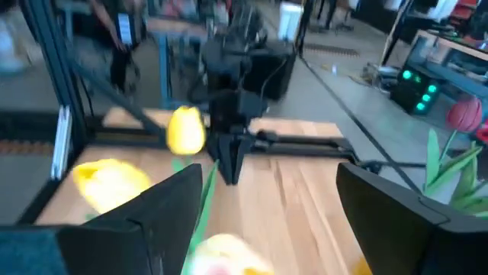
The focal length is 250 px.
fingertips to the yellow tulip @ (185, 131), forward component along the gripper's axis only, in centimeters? 11.9
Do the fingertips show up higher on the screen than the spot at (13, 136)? no
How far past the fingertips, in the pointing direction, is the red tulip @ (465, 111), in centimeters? 21.1
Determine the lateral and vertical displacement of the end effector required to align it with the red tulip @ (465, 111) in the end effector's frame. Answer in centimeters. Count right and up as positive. [27.7, -2.7]
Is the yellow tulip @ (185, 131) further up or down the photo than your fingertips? up
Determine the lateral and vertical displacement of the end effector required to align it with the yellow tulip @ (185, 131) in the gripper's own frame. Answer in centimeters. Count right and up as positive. [-6.4, -2.0]
